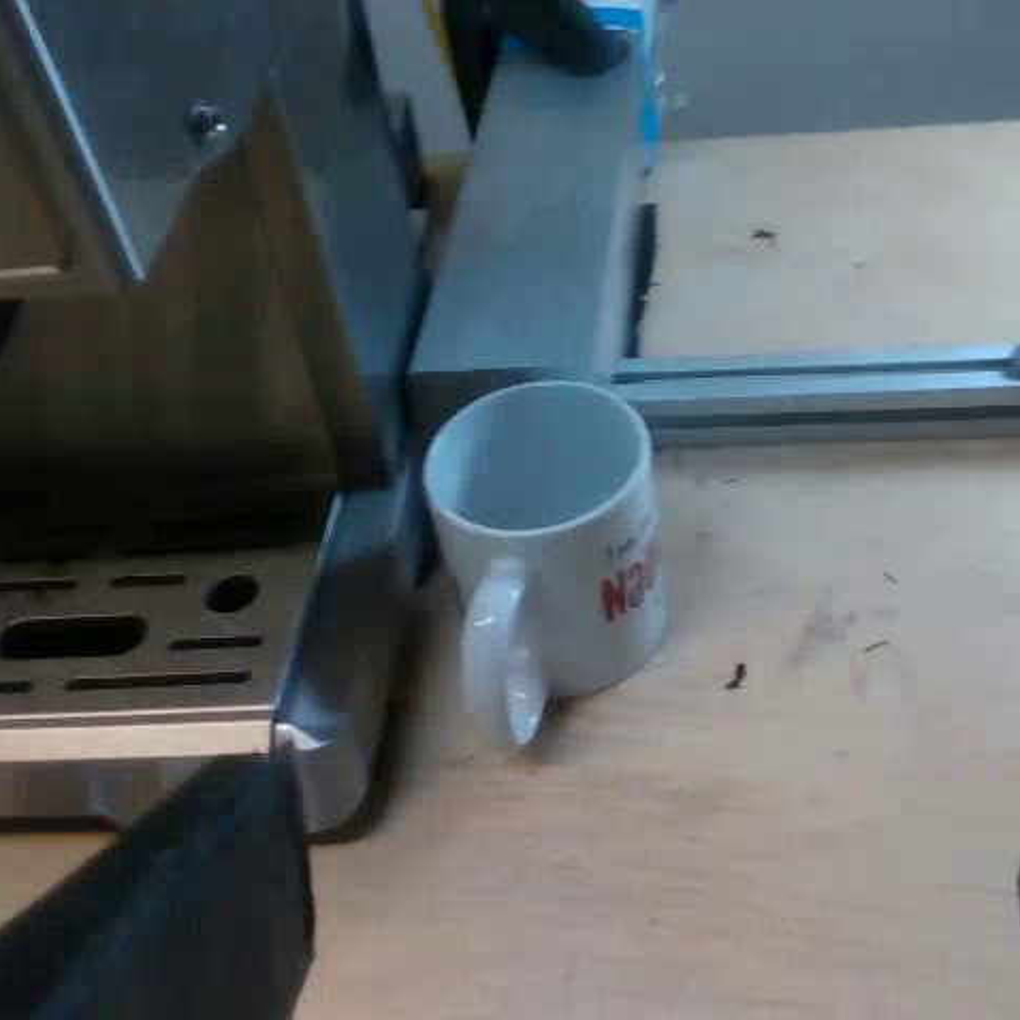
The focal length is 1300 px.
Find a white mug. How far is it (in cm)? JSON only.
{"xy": [540, 470], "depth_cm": 50.6}
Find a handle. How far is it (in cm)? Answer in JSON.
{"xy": [504, 677], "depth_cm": 43.7}
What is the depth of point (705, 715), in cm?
49.5
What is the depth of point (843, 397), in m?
0.571
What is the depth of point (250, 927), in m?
0.098
